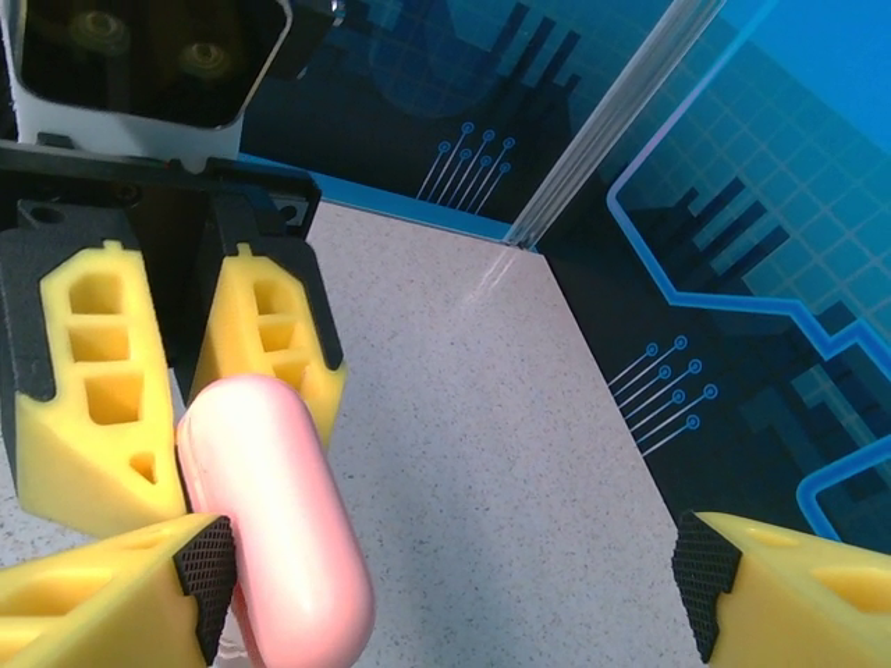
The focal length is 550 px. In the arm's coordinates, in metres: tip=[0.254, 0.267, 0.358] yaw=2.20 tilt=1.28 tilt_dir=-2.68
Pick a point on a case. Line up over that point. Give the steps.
Case: pixel (279, 522)
Where the gripper would land: below the picture
Gap right in the picture ≈ -0.028 m
Gap up in the picture ≈ 0.003 m
Picture right, in the arm's axes = (cos(yaw), sin(yaw)) = (cos(2.20), sin(2.20)) = (-0.589, 0.808)
Picture up, in the arm's axes = (-sin(yaw), cos(yaw)) = (-0.808, -0.589)
Move = gap right × picture right + gap up × picture up = -0.028 × (-0.589, 0.808) + 0.003 × (-0.808, -0.589) = (0.014, -0.024) m
New position = tip + move = (0.254, 0.267) + (0.014, -0.024) = (0.268, 0.243) m
Distance to move = √(0.014² + (-0.024)²) = 0.028 m
Lined up already (within 0.02 m)? 0.028 ≥ 0.02, so no
